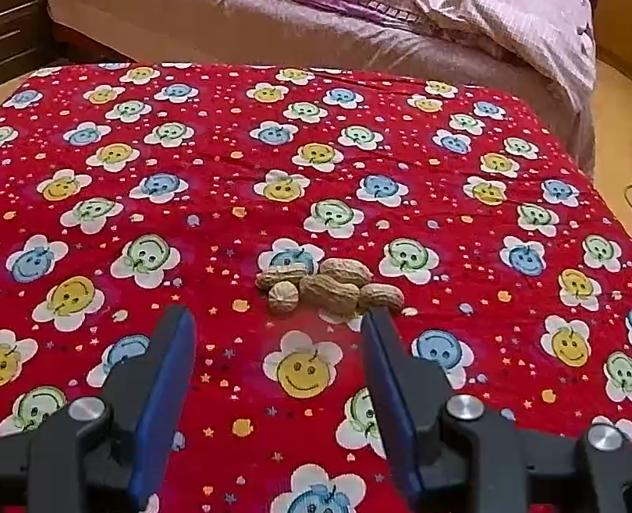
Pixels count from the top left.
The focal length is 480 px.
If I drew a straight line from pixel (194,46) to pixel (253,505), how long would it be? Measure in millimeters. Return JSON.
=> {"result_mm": 1278}
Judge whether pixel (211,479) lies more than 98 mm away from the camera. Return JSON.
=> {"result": true}
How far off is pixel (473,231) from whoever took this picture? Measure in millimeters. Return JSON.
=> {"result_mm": 326}
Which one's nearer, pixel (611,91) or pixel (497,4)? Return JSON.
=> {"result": "pixel (497,4)"}
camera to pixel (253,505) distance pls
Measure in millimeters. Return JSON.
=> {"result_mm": 182}
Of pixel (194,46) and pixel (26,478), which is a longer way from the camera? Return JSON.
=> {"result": "pixel (194,46)"}
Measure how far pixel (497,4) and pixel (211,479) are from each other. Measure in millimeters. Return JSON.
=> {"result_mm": 1004}
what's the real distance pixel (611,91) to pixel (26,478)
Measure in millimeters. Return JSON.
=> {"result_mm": 2864}
